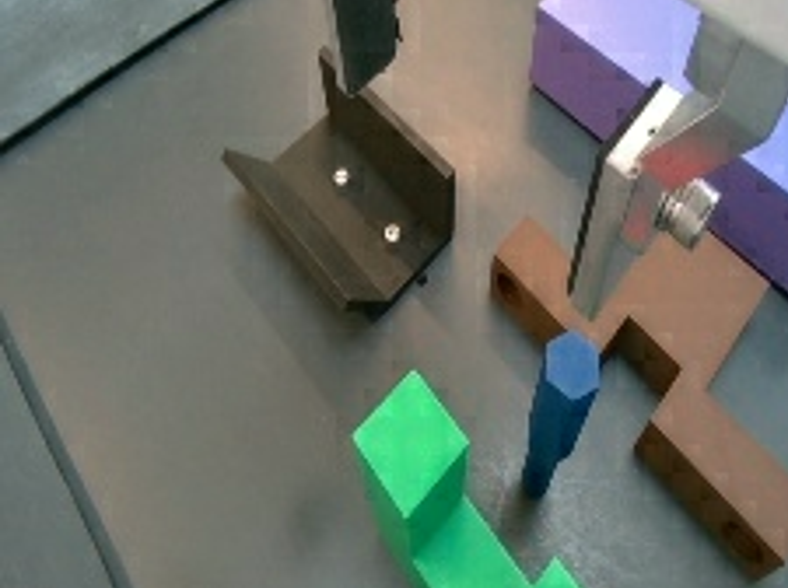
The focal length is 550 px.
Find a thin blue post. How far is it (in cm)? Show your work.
Position in the image: (569, 386)
Opposite edges: (534, 409), (582, 421)
Span in the image = √((582 − 534)² + (421 − 409)²) = 49 px
True span ≈ 1.9 cm
Distance = focal length × true span / span in the image = 550 × 1.9 / 49 = 21.3 cm
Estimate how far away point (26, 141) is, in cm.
39.5
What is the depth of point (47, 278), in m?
0.345
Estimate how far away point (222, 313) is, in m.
0.333
